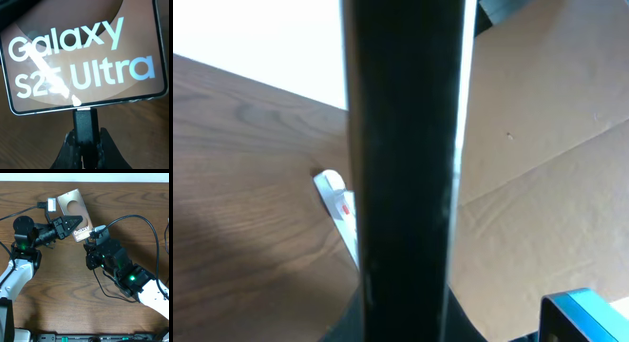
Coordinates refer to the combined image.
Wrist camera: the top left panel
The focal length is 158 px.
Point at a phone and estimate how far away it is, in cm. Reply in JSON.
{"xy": [85, 57], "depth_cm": 7.3}
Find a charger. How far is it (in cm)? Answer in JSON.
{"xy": [86, 124], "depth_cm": 7.8}
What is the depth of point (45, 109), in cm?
7.7
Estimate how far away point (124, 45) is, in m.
0.070
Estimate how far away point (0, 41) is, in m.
0.076
